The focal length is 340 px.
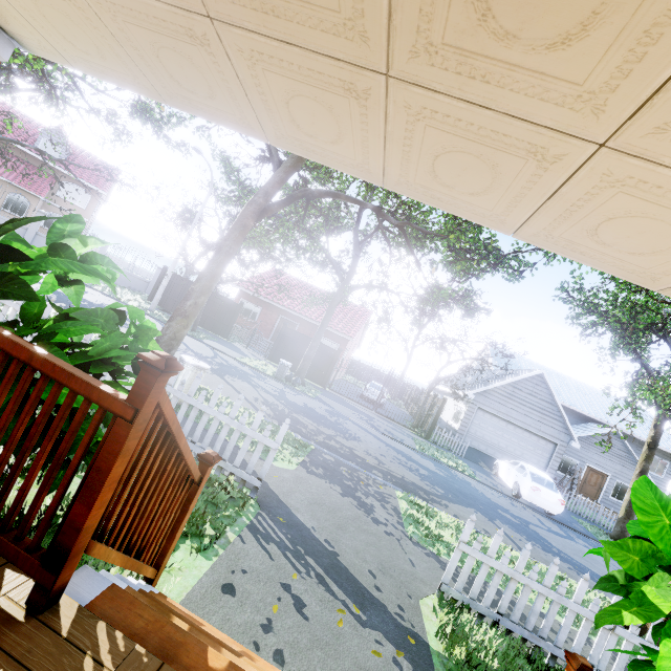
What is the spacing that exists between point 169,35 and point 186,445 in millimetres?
2462

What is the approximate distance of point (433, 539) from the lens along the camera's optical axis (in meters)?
6.36

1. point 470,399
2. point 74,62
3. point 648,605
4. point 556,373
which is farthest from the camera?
point 556,373

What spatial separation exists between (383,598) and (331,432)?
7362 mm

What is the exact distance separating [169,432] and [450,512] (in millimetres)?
9029

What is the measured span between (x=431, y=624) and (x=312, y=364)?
16.9 m

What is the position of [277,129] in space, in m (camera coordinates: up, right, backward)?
(1.51, -0.43, -2.46)

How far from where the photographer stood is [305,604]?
322 centimetres

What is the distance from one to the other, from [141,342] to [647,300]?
1469 centimetres

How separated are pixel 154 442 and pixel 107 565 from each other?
1.73 meters

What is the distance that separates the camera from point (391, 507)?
693cm

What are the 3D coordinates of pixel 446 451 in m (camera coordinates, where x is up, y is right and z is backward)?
(-6.37, 6.08, -18.44)

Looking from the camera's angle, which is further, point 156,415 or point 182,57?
point 182,57

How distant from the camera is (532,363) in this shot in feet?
106

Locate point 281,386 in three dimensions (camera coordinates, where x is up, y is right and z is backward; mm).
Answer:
(-2327, -2471, -15352)

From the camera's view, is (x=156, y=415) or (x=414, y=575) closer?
(x=156, y=415)

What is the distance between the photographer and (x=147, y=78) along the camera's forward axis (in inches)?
102

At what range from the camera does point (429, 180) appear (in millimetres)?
2225

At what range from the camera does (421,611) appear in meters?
4.03

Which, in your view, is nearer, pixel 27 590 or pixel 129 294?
pixel 27 590

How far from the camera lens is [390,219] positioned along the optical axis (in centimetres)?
1093

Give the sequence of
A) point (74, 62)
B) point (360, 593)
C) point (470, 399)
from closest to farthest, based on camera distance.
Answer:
point (74, 62)
point (360, 593)
point (470, 399)

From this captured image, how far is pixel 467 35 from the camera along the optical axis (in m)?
1.26
